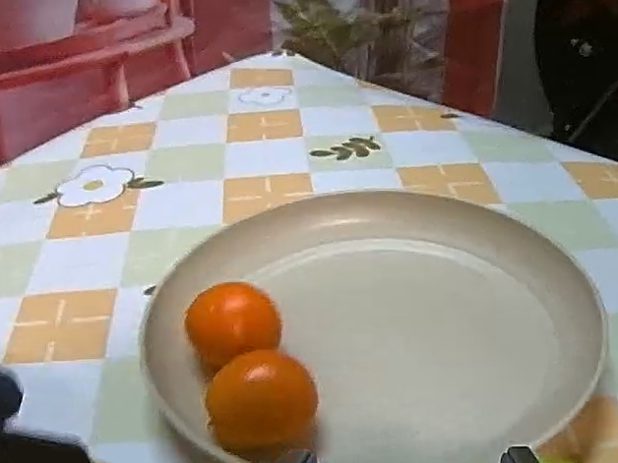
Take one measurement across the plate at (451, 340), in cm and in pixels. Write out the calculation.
Physical size ≈ 19.3 cm
Edge pixels: (143, 363), (604, 321)
Size in the image = √((604 − 143)² + (363 − 321)²) = 463 px
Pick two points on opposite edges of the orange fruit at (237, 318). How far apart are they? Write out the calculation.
Physical size ≈ 3.8 cm
Edge pixels: (187, 337), (274, 305)
Size in the image = √((274 − 187)² + (337 − 305)²) = 93 px
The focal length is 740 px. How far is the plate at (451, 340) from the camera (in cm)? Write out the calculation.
Depth = focal length × physical size ÷ size in the image = 740 × 19.3 ÷ 463 = 30.8 cm
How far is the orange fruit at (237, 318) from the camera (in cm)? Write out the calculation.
Depth = focal length × physical size ÷ size in the image = 740 × 3.8 ÷ 93 = 30.2 cm
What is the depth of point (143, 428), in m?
0.29
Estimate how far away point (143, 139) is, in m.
0.51
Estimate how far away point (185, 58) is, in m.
0.96
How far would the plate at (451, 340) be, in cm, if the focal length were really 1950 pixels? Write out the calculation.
Depth = focal length × physical size ÷ size in the image = 1950 × 19.3 ÷ 463 = 81.3 cm
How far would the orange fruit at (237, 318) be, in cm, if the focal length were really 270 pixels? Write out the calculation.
Depth = focal length × physical size ÷ size in the image = 270 × 3.8 ÷ 93 = 11.0 cm
